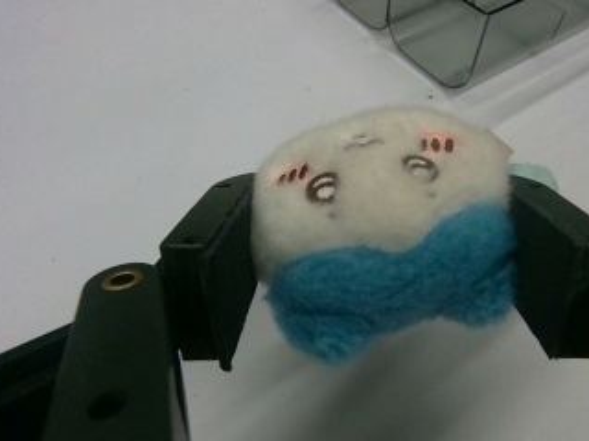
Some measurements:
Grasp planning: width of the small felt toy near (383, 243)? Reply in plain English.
I'd put it at 56 mm.
